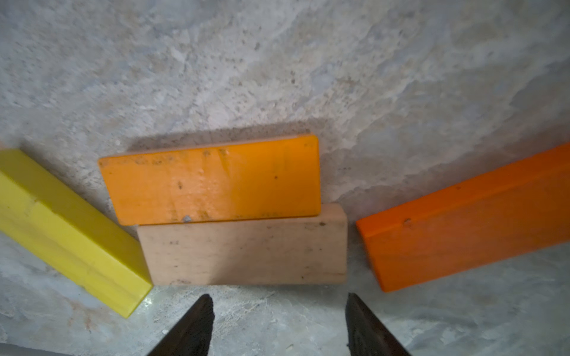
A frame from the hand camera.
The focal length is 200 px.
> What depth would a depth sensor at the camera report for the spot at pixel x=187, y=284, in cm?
9.4
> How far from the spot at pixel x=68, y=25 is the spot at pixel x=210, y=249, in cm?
10.3
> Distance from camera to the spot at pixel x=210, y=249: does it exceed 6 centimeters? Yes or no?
Yes.
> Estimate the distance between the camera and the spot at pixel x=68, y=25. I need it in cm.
8.1
